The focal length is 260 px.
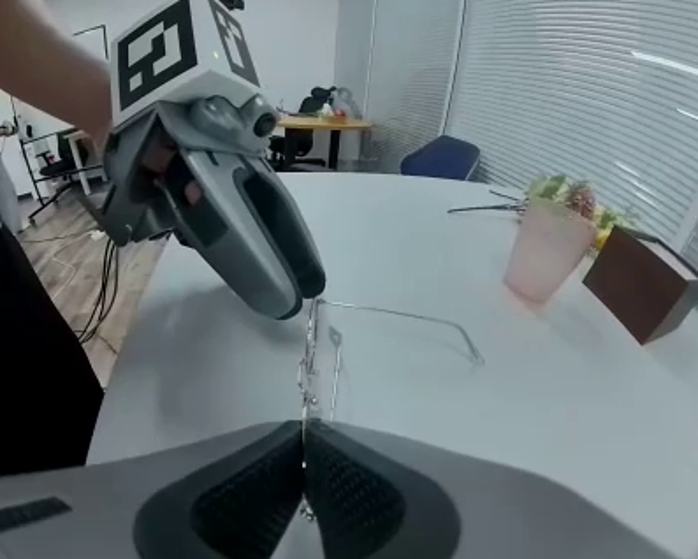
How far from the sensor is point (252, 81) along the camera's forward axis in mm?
137

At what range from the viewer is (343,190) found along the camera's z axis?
0.48 metres

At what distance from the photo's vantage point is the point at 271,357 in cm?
17.5

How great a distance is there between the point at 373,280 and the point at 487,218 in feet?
1.07

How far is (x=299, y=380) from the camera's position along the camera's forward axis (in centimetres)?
16.5

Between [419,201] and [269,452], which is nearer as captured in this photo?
[269,452]

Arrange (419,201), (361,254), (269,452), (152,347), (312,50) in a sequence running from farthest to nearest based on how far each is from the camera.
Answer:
(312,50), (419,201), (361,254), (152,347), (269,452)

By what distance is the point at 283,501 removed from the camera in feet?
0.26

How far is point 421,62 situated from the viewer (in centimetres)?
130.2

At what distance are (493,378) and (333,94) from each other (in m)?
3.25

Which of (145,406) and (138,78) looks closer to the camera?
(138,78)

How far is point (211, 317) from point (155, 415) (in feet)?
0.29

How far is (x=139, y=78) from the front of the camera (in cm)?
8.9

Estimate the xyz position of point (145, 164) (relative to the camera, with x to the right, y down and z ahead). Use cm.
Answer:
(-10.1, -6.1, 10.6)

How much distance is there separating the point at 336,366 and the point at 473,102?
1312 millimetres

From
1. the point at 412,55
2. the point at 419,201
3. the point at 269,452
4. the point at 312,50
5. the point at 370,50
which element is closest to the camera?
the point at 269,452

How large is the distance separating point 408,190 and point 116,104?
0.51m

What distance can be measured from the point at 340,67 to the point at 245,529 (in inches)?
134.44

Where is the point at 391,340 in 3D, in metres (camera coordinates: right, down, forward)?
(0.033, 0.047, 0.205)

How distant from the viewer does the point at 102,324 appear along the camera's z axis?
98.2 cm

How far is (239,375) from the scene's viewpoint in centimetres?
15.9

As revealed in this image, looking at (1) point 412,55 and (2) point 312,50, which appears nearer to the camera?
(1) point 412,55

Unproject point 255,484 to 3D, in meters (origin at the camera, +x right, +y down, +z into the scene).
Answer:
(-0.025, 0.060, 0.062)
